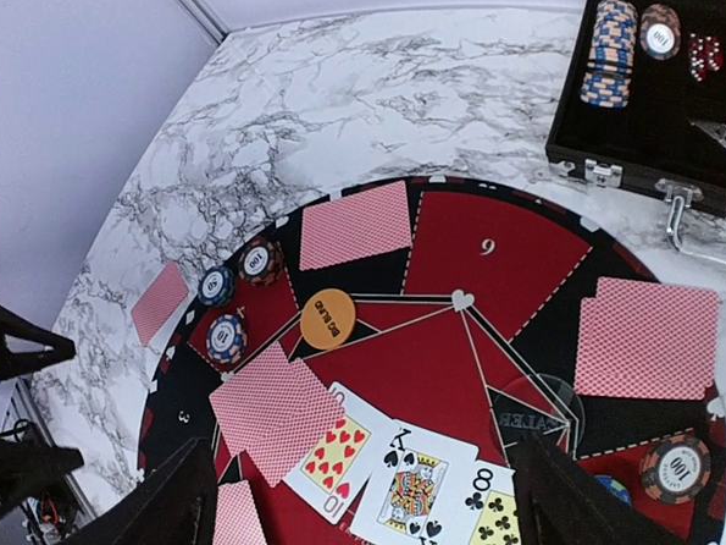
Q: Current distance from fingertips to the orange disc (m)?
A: 0.230m
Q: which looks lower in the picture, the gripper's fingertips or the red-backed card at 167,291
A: the gripper's fingertips
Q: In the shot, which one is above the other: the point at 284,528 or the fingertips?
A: the fingertips
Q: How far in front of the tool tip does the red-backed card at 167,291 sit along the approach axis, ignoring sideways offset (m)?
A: 0.307m
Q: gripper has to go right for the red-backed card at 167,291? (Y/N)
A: N
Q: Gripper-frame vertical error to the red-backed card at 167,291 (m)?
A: down by 0.144m
